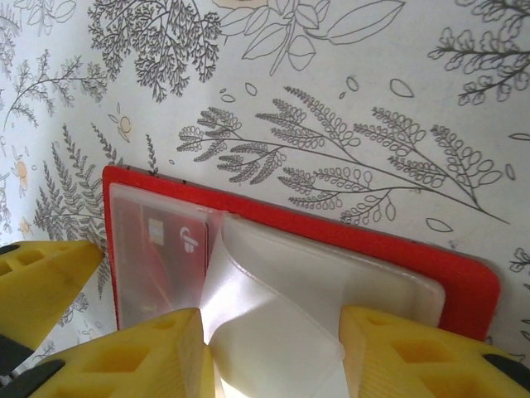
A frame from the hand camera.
Tell me the along-axis distance from the gripper's tips to the holder at [373, 239]. In mm, please. Digits only.
10
What left-right shift would put the TCP in line with the holder at [373, 239]? In mm, please. Digits only. Positive means left.
-29
